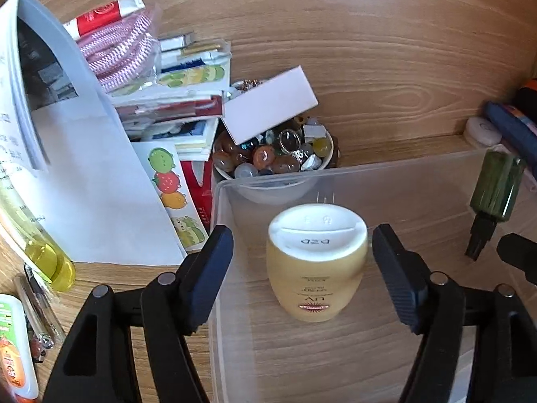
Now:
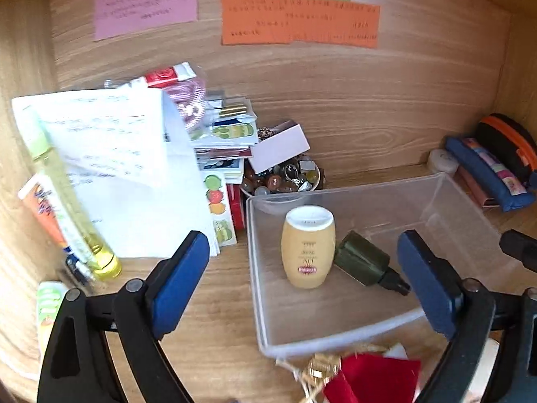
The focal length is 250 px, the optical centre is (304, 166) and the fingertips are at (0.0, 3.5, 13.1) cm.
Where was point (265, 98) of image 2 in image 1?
[253, 39]
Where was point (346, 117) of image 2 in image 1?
[367, 66]
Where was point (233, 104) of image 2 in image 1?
[202, 44]
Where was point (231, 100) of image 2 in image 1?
[204, 42]
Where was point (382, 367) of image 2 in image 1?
out of view
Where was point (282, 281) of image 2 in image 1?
[273, 309]
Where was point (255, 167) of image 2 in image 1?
[233, 134]
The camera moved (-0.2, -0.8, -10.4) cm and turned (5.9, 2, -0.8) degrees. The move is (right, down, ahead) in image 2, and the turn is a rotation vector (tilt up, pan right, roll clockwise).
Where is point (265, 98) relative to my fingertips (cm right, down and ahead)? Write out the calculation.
In image 1: (253, 39)
Lens distortion: too large to triangulate
Estimated depth ≈ 32.3 cm
Right of the camera ≈ -5.2 cm
Down from the camera ≈ -9.0 cm
Offset = (right, down, depth) - fingertips = (-5.2, -9.0, 32.3) - (0.0, 3.5, 13.1) = (-5.2, -12.5, 19.2) cm
Would closing now pinch that exact spot? no
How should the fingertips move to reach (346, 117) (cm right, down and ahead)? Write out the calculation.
In image 1: (367, 66)
Lens distortion: too large to triangulate
Estimated depth ≈ 36.8 cm
Right of the camera ≈ 6.4 cm
Down from the camera ≈ -7.4 cm
Offset = (right, down, depth) - fingertips = (6.4, -7.4, 36.8) - (0.0, 3.5, 13.1) = (6.4, -10.9, 23.7) cm
Would closing now pinch that exact spot? no
